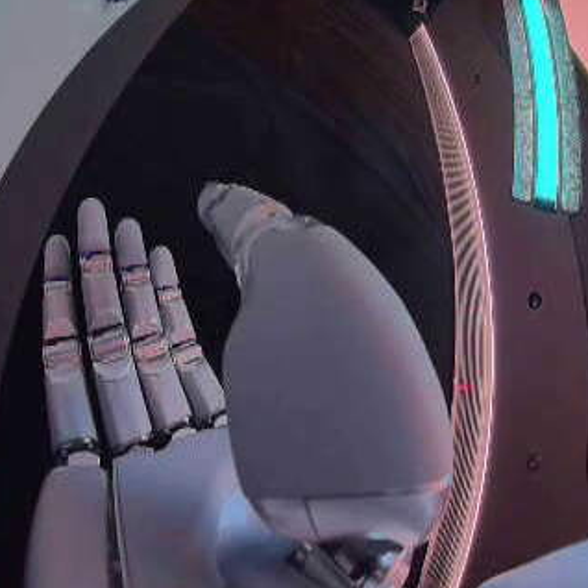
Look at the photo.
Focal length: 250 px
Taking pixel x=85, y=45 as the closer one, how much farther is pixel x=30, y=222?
0.9 inches
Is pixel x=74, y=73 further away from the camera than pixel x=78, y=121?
no
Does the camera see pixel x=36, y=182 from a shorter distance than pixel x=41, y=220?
yes
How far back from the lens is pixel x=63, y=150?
6.9 inches
